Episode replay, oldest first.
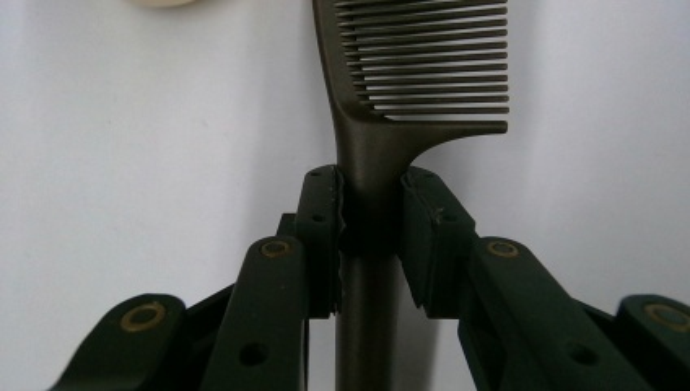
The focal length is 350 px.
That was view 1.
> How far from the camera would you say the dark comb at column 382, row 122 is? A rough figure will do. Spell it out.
Ninety-nine millimetres.
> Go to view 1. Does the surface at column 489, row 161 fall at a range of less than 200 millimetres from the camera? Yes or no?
Yes.
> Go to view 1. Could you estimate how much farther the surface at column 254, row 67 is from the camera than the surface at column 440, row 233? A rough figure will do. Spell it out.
Sixty-one millimetres.
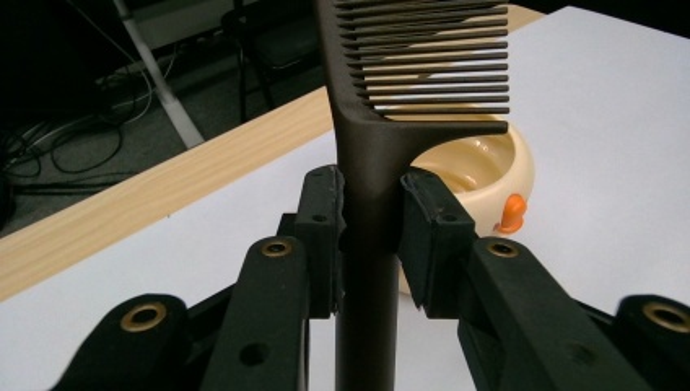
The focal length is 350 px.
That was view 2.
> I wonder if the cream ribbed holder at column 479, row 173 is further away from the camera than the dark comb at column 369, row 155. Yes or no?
Yes.
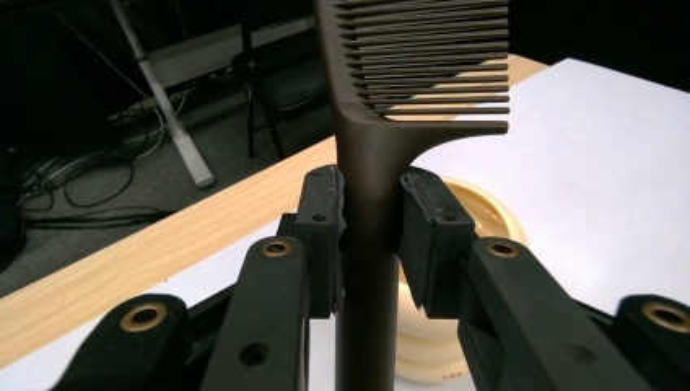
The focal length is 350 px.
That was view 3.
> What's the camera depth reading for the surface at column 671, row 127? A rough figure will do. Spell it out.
Three hundred eighty-four millimetres.
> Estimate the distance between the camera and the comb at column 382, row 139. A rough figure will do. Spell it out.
Ninety-eight millimetres.
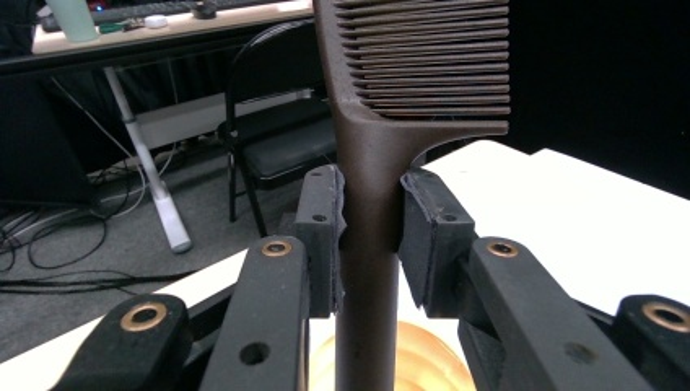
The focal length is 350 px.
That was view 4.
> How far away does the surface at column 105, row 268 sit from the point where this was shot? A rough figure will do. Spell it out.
One thousand two hundred eighty millimetres.
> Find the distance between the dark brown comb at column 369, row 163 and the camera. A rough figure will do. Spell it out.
Ninety-nine millimetres.
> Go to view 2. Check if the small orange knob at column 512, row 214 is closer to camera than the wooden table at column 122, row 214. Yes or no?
Yes.
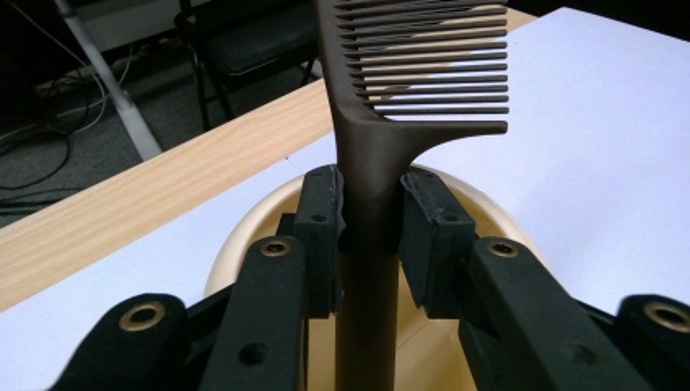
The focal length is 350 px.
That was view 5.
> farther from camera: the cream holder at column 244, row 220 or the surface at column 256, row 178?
The surface at column 256, row 178.
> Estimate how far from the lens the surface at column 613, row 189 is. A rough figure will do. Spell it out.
Two hundred thirty-four millimetres.
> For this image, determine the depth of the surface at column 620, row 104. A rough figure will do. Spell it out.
Two hundred ninety-one millimetres.
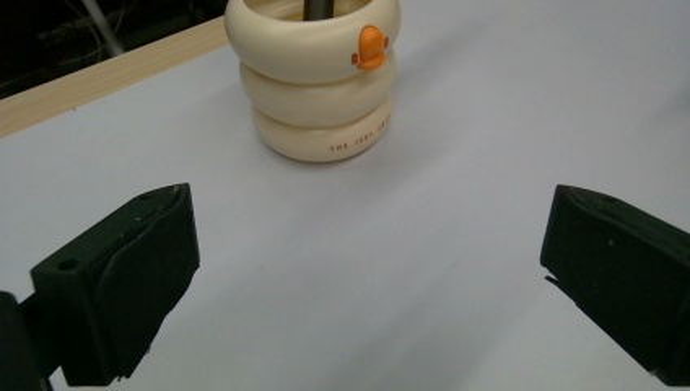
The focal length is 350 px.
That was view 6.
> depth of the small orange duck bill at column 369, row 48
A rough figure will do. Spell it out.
One hundred eighty-two millimetres.
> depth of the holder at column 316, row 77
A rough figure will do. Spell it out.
One hundred ninety millimetres.
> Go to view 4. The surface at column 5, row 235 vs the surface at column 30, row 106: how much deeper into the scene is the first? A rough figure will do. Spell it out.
Two hundred eighty-seven millimetres.
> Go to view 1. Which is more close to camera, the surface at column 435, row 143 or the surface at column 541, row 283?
The surface at column 541, row 283.
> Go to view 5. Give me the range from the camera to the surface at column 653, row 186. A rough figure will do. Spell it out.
Two hundred thirty-five millimetres.
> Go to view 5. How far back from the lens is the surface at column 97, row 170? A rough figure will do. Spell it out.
One thousand two hundred forty-five millimetres.
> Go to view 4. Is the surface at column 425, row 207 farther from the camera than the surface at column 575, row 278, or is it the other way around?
The surface at column 575, row 278.
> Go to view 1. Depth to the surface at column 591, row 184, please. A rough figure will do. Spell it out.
One hundred eleven millimetres.
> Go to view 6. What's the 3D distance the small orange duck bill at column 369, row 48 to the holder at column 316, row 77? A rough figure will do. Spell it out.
Thirty-two millimetres.
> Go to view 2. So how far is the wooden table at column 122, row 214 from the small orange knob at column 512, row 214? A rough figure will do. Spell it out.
Three hundred thirty-six millimetres.
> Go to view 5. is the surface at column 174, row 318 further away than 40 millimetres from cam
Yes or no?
Yes.
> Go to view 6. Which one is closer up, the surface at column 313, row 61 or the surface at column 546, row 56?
The surface at column 313, row 61.
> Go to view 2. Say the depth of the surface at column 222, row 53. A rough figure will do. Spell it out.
One thousand eight hundred eighty millimetres.
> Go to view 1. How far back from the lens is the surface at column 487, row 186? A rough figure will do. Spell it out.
One hundred twenty millimetres.
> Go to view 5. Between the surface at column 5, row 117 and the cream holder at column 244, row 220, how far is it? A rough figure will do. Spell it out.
One thousand six hundred fifty-one millimetres.
